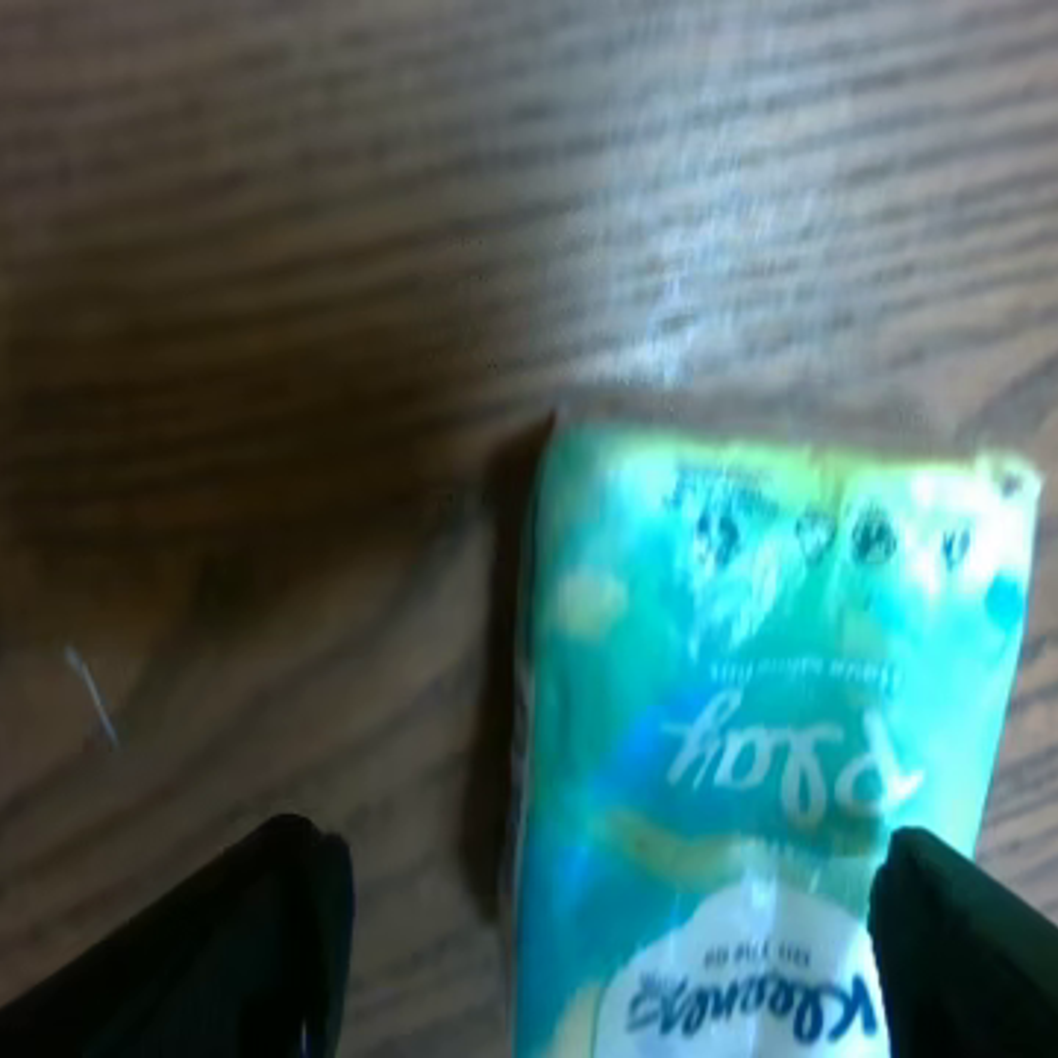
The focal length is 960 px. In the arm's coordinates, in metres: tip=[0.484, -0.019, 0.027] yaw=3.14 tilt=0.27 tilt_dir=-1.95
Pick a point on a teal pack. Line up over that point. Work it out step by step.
Teal pack: at (771, 615)
Spot straight below the gripper: (589, 845)
Error right in the picture ≈ 0.018 m
Error up in the picture ≈ 0.025 m
Picture right, in the arm's axes = (cos(yaw), sin(yaw)) = (cos(3.14), sin(3.14)) = (-1.000, 0.002)
Picture up, in the arm's axes = (-sin(yaw), cos(yaw)) = (-0.002, -1.000)
Move = error right × picture right + error up × picture up = 0.018 × (-1.000, 0.002) + 0.025 × (-0.002, -1.000) = (-0.018, -0.025) m
Goal = tip + move = (0.484, -0.019) + (-0.018, -0.025) = (0.466, -0.044) m
Distance to move = √((-0.018)² + (-0.025)²) = 0.031 m
Lined up before the move (within 0.02 m)? 0.031 ≥ 0.02, so no
